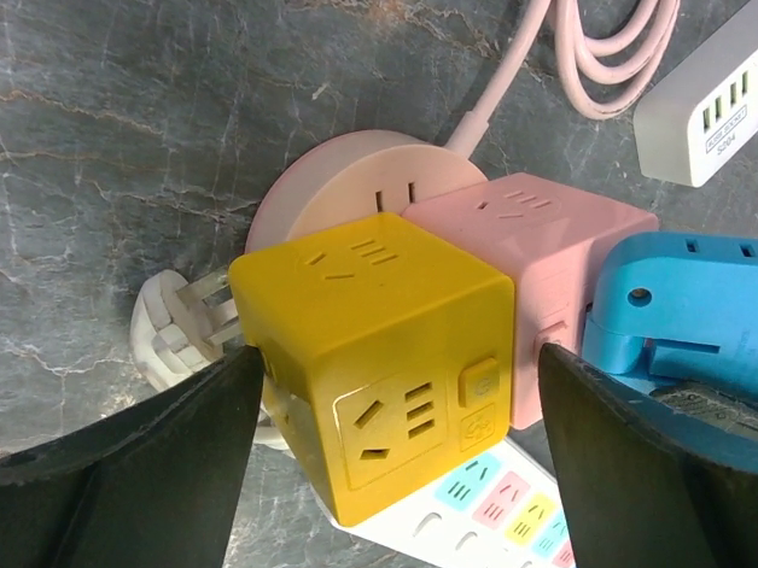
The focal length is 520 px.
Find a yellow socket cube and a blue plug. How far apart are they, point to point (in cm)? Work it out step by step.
Yellow socket cube: at (375, 310), depth ≈ 12.1 cm
Blue plug: at (717, 312), depth ≈ 13.2 cm
Gap across the image ≈ 8.7 cm
Depth gap = 13.2 - 12.1 = 1.1 cm
Straight-line distance = sqrt(gap across the image^2 + depth gap^2) = sqrt(8.7^2 + 1.1^2) = 8.8 cm
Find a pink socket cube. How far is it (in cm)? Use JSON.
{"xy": [543, 228], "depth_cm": 15.3}
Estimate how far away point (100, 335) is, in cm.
16.9
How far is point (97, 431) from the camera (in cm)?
8.7
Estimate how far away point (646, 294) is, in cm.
13.7
